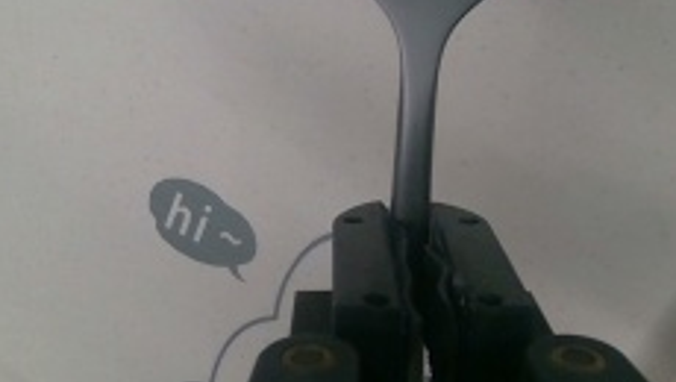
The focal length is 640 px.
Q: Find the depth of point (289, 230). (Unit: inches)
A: Point (289, 230) sits about 6.3 inches away.
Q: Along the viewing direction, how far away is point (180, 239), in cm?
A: 16.8 centimeters from the camera.
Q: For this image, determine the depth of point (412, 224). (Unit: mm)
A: Maybe 101 millimeters.
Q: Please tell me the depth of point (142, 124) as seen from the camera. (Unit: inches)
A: Estimated at 6.7 inches.
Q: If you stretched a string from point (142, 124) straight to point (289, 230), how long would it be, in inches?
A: 1.9 inches or so.
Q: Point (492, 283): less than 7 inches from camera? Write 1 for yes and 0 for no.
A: 1
